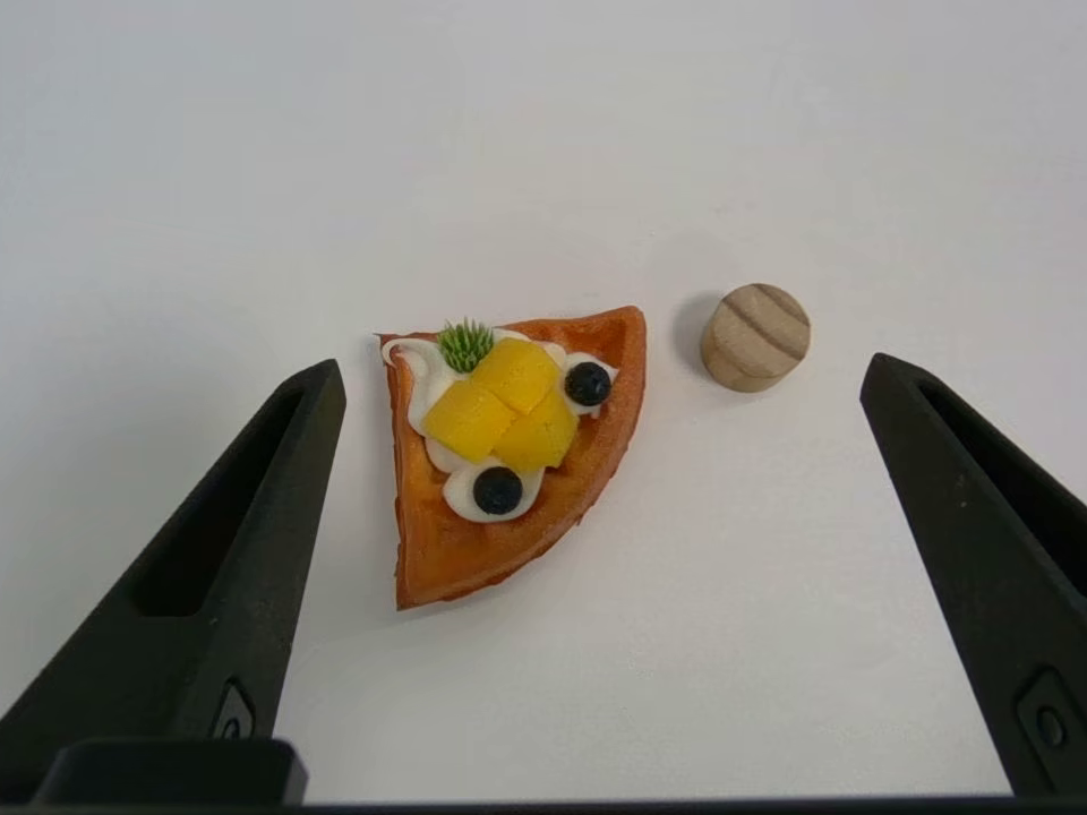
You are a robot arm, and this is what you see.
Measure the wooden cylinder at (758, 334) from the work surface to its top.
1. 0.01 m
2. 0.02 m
2. 0.02 m
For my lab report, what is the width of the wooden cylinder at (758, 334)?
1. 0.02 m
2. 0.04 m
2. 0.04 m
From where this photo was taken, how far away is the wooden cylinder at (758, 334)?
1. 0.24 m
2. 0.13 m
1. 0.24 m
